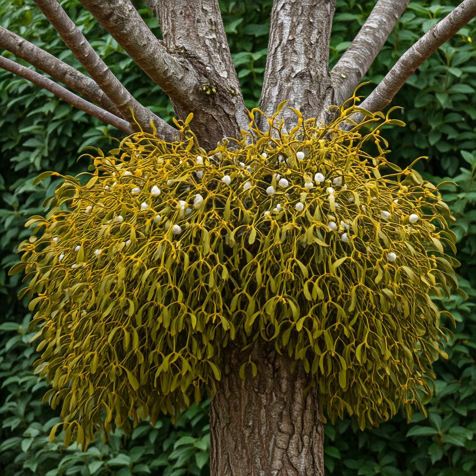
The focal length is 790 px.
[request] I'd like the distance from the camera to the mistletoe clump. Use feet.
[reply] About 4.4ft
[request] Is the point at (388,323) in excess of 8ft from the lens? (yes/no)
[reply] No
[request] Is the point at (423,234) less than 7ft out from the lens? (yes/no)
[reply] Yes
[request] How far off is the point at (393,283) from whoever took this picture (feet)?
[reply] About 4.4ft
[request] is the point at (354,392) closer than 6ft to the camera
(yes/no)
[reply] Yes
